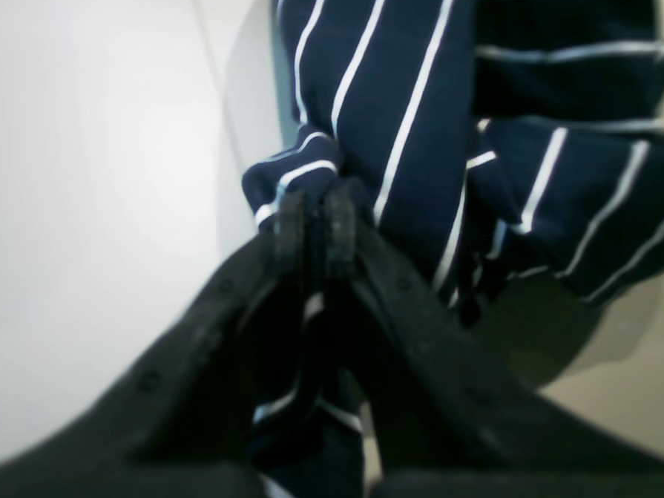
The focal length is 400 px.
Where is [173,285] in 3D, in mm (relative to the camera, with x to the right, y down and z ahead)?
(-73, 17, 184)

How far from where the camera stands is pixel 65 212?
0.606ft

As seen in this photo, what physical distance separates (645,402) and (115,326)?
0.870 feet

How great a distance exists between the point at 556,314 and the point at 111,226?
229 mm

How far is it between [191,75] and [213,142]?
44 millimetres

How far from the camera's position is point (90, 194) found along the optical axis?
19.0 cm

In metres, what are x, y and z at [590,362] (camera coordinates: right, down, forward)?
(0.134, 0.059, 0.213)

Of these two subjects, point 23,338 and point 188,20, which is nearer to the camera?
point 23,338

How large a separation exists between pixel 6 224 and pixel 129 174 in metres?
0.058

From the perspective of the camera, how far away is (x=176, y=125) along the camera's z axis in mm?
210

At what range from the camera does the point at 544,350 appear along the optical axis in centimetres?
21.0

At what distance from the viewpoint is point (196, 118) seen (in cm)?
21.3

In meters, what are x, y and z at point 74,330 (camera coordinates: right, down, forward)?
(-0.112, 0.035, 0.170)

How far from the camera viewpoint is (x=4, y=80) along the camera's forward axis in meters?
0.198

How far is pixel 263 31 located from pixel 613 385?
0.904 feet

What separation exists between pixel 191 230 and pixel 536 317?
182mm

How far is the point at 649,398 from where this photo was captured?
0.700 ft

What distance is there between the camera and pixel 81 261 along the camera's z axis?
0.180 meters

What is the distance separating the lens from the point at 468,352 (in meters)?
0.066
